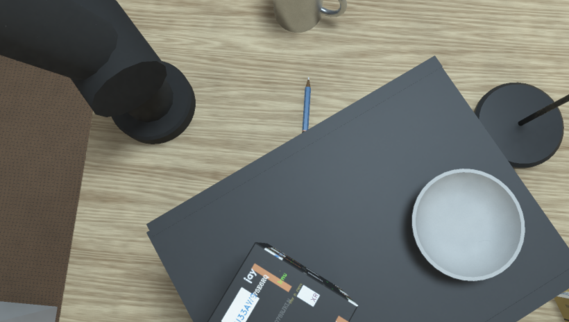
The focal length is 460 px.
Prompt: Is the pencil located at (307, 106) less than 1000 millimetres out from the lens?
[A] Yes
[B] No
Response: A

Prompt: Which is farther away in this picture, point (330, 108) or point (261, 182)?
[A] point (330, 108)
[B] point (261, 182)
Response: A

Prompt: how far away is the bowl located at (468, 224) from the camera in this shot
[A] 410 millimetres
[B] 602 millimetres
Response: A

